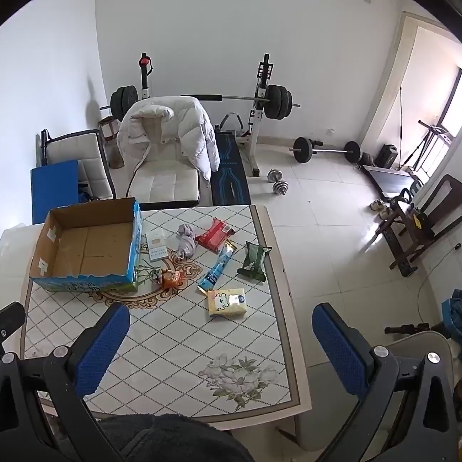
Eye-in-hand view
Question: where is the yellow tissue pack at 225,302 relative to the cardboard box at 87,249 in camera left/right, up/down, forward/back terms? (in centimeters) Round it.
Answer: 45 right, 13 down, 9 back

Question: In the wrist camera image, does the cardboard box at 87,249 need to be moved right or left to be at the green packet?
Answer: right

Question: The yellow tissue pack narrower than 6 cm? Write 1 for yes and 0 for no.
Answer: 0

